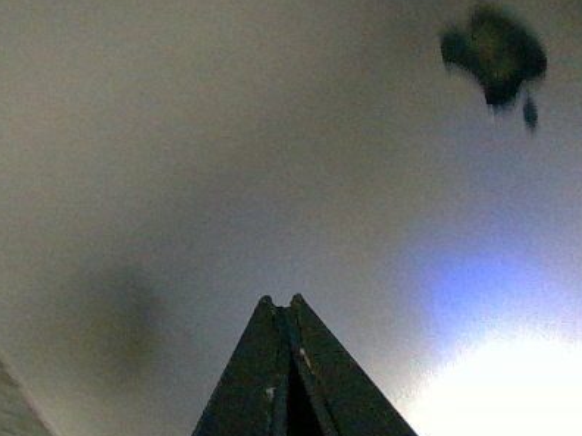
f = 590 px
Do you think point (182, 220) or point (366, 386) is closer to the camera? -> point (366, 386)
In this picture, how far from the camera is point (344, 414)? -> 7.4 cm
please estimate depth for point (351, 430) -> 7.1 cm
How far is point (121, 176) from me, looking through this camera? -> 14.7 cm
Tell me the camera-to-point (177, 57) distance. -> 15.9 cm
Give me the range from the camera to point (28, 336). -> 13.4 cm
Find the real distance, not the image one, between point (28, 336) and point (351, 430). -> 9.4 cm
